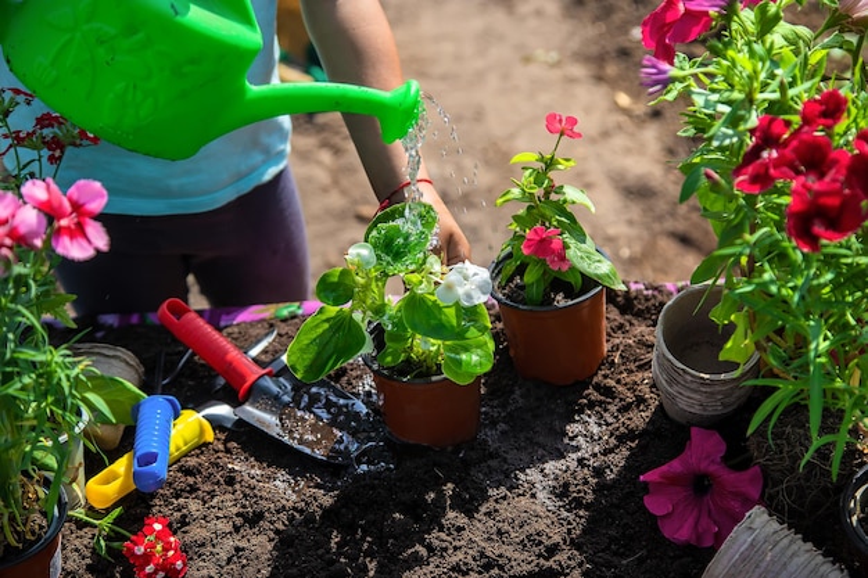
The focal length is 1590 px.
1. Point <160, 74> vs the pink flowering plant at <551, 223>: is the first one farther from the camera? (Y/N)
N
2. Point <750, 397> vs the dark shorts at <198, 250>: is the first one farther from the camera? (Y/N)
N
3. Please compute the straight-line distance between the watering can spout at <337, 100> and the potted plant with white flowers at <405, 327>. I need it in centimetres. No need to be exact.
20 centimetres
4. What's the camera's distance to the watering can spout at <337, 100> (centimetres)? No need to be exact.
131 centimetres
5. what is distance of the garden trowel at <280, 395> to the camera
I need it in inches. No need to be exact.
58 inches
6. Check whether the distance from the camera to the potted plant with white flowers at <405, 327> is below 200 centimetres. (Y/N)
Y
